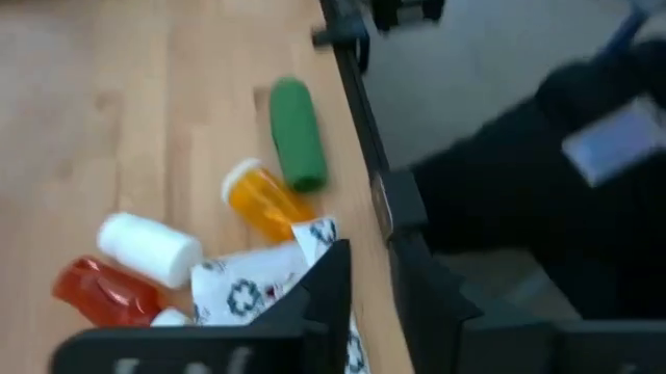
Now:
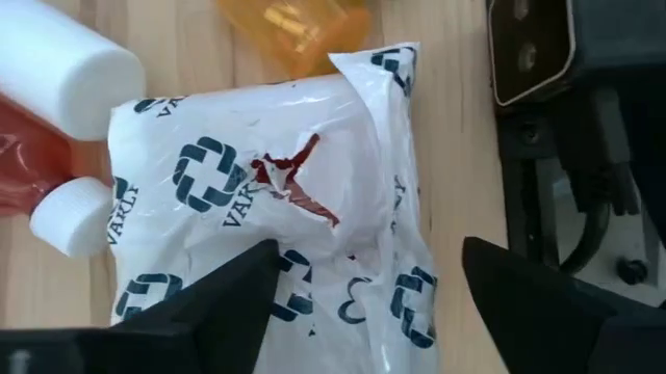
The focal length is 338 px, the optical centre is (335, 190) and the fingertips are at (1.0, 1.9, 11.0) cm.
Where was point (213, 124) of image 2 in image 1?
[242, 270]
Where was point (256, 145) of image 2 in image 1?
[265, 280]
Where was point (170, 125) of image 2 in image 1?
[223, 274]
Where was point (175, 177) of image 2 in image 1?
[228, 300]
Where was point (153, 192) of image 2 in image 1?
[218, 309]
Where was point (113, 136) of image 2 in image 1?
[194, 282]
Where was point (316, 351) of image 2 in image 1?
out of view
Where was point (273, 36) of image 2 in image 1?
[269, 225]
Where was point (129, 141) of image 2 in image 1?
[202, 284]
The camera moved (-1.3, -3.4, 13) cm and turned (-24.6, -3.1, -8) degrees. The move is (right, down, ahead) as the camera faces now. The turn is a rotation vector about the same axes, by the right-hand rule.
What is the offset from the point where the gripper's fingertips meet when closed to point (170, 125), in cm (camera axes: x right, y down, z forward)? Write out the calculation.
Same point in image 1: (223, 274)
Lens distortion: small
With the camera's turn undone = (223, 274) rotated by (24.6, 3.1, 8) degrees = (243, 112)
Shift in x = 243 - 170 = 73 px
Pixels from centre = 243 - 335 = -92 px
Depth = (focal length · move right - pixels from centre · move ahead) / shift = (338 · (-1.3) - (-92) · 13) / 73 = (-439.4 - (-1196)) / 73 = 756.6 / 73 = 10.4 cm
Right of the camera = (x - centre x) · depth / focal length = (170 - 335) · 10.4 / 338 = -5.1 cm
Down from the camera = (y - centre y) · depth / focal length = (125 - 190) · 10.4 / 338 = -2.0 cm
Offset = (right, down, depth) - fingertips = (-5.1, -2.0, 10.4) - (1.0, 1.9, 11.0) = (-6.1, -3.9, -0.6) cm
If I closed now, would that point be between the fingertips? no
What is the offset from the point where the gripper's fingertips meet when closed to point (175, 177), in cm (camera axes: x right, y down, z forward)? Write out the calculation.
Same point in image 1: (228, 300)
Lens distortion: small
With the camera's turn undone = (228, 300) rotated by (24.6, 3.1, 8) degrees = (248, 137)
Shift in x = 248 - 175 = 73 px
Pixels from centre = 248 - 335 = -87 px
Depth = (focal length · move right - pixels from centre · move ahead) / shift = (338 · (-1.3) - (-87) · 13) / 73 = (-439.4 - (-1131)) / 73 = 691.6 / 73 = 9.5 cm
Right of the camera = (x - centre x) · depth / focal length = (175 - 335) · 9.5 / 338 = -4.5 cm
Down from the camera = (y - centre y) · depth / focal length = (177 - 190) · 9.5 / 338 = -0.4 cm
Offset = (right, down, depth) - fingertips = (-4.5, -0.4, 9.5) - (1.0, 1.9, 11.0) = (-5.5, -2.3, -1.5) cm
If I closed now, would that point be between the fingertips? no
